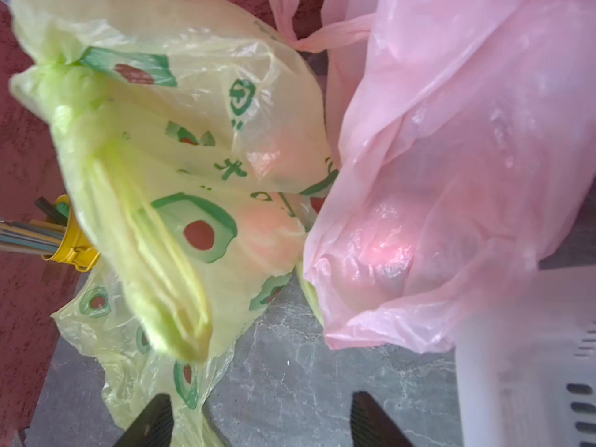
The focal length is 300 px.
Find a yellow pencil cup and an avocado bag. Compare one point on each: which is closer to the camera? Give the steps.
Yellow pencil cup: at (77, 253), depth: about 42.3 cm
Avocado bag: at (174, 97), depth: about 16.1 cm
Compare the depths: 16.1 < 42.3
Closer: avocado bag
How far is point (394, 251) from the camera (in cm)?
18.8
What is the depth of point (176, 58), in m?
0.144
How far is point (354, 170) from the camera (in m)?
0.140
